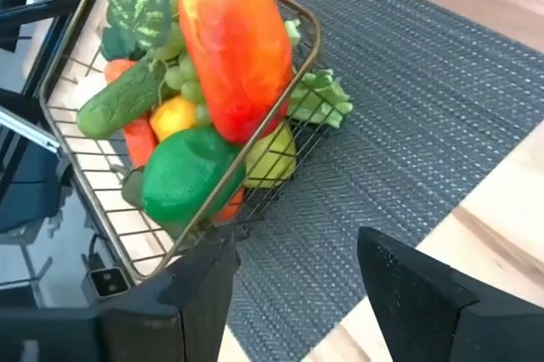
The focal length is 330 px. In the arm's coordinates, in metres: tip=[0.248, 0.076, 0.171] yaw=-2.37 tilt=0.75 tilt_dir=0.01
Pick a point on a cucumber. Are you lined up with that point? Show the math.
Cucumber: pixel (127, 99)
Spot straight below the gripper: (410, 231)
Gap right in the image ≈ -0.176 m
Gap up in the image ≈ 0.104 m
Image right, in the arm's axes = (cos(yaw), sin(yaw)) = (cos(-2.37), sin(-2.37)) = (-0.717, -0.697)
Image up, in the arm's axes = (-sin(yaw), cos(yaw)) = (0.697, -0.717)
Move = gap right * image right + gap up * image up = -0.176 * (-0.717, -0.697) + 0.104 * (0.697, -0.717) = (0.199, 0.048) m
New position = tip + move = (0.248, 0.076) + (0.199, 0.048) = (0.447, 0.124) m
Distance to move = sqrt(0.199^2 + 0.048^2) = 0.205 m
Lined up (within 0.02 m)? 0.205 >= 0.02, so no
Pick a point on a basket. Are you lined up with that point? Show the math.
Basket: pixel (145, 245)
Spot straight below the gripper: (410, 231)
Gap right in the image ≈ -0.331 m
Gap up in the image ≈ -0.022 m
Image right, in the arm's axes = (cos(yaw), sin(yaw)) = (cos(-2.37), sin(-2.37)) = (-0.717, -0.697)
Image up, in the arm's axes = (-sin(yaw), cos(yaw)) = (0.697, -0.717)
Move = gap right * image right + gap up * image up = -0.331 * (-0.717, -0.697) + (-0.022) * (0.697, -0.717) = (0.222, 0.246) m
New position = tip + move = (0.248, 0.076) + (0.222, 0.246) = (0.470, 0.322) m
Distance to move = sqrt(0.222^2 + 0.246^2) = 0.331 m
Lined up (within 0.02 m)? 0.331 >= 0.02, so no
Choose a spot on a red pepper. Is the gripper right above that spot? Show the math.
Red pepper: pixel (237, 40)
Spot straight below the gripper: (410, 231)
Gap right in the image ≈ -0.051 m
Gap up in the image ≈ 0.103 m
Image right, in the arm's axes = (cos(yaw), sin(yaw)) = (cos(-2.37), sin(-2.37)) = (-0.717, -0.697)
Image up, in the arm's axes = (-sin(yaw), cos(yaw)) = (0.697, -0.717)
Move = gap right * image right + gap up * image up = -0.051 * (-0.717, -0.697) + 0.103 * (0.697, -0.717) = (0.108, -0.038) m
New position = tip + move = (0.248, 0.076) + (0.108, -0.038) = (0.356, 0.038) m
Distance to move = sqrt(0.108^2 + (-0.038)^2) = 0.114 m
Lined up (within 0.02 m)? 0.114 >= 0.02, so no
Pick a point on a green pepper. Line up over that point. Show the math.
Green pepper: pixel (192, 157)
Spot straight below the gripper: (410, 231)
Gap right in the image ≈ -0.115 m
Gap up in the image ≈ 0.052 m
Image right, in the arm's axes = (cos(yaw), sin(yaw)) = (cos(-2.37), sin(-2.37)) = (-0.717, -0.697)
Image up, in the arm's axes = (-sin(yaw), cos(yaw)) = (0.697, -0.717)
Move = gap right * image right + gap up * image up = -0.115 * (-0.717, -0.697) + 0.052 * (0.697, -0.717) = (0.119, 0.043) m
New position = tip + move = (0.248, 0.076) + (0.119, 0.043) = (0.367, 0.119) m
Distance to move = sqrt(0.119^2 + 0.043^2) = 0.127 m
Lined up before moving (within 0.02 m)? 0.127 >= 0.02, so no
